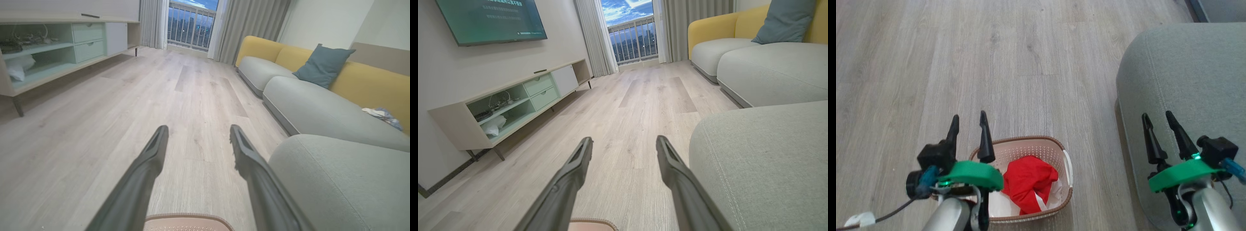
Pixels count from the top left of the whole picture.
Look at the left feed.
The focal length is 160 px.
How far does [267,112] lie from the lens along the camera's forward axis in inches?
63.51

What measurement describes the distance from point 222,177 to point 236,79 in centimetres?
198.4

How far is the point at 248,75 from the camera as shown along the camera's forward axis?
2.29 m

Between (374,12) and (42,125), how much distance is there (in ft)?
10.43

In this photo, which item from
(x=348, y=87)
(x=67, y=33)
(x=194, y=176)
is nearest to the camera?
(x=194, y=176)

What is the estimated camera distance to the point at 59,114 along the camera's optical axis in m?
0.91

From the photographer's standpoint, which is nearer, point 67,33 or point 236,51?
point 67,33

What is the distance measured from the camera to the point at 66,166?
2.134ft

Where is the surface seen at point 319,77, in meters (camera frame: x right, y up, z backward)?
(1.203, 0.342, -1.606)

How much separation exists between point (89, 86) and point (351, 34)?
2.89 meters

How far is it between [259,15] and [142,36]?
2538 millimetres

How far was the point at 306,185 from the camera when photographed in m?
0.47

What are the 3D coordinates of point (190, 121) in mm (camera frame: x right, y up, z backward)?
(-98, -78, -1163)

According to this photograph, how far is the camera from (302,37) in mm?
2701

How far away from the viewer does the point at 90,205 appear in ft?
1.78

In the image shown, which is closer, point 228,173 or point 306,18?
point 228,173

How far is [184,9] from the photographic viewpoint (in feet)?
10.95
